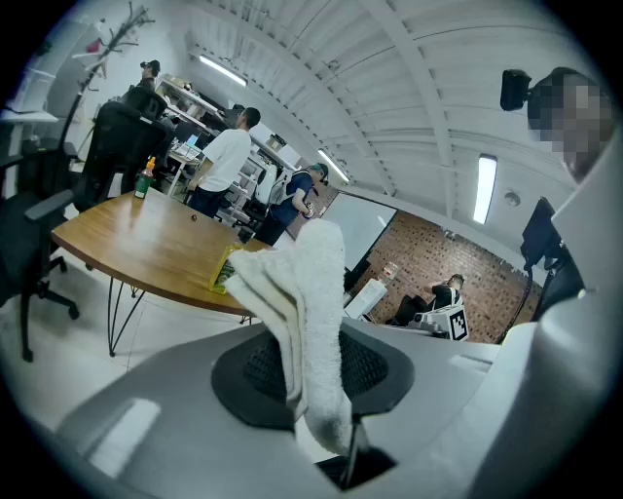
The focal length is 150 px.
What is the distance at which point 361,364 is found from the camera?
71 millimetres

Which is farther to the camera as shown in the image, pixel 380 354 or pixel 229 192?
pixel 229 192

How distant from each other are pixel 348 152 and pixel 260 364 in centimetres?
407.7

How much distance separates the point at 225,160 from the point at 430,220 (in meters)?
3.510

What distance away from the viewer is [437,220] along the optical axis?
2.395 m

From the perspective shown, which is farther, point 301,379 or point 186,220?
point 186,220

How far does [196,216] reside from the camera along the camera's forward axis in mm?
612

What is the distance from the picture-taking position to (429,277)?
215.9cm

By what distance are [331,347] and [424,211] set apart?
11.916 feet

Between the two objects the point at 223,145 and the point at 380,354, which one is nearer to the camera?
the point at 380,354

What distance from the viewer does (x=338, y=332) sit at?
8.8cm

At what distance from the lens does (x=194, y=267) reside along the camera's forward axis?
0.380 metres

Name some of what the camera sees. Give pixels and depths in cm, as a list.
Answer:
- bottle (222, 272): 35.1 cm
- folded white cloth (304, 291): 8.8 cm

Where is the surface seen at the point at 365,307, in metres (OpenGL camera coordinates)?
(0.981, -1.091, -2.456)

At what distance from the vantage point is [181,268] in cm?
34.0

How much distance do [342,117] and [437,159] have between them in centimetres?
171.0

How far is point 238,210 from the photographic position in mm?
3039

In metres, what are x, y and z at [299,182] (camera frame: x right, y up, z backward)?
(-0.121, 0.658, -1.424)
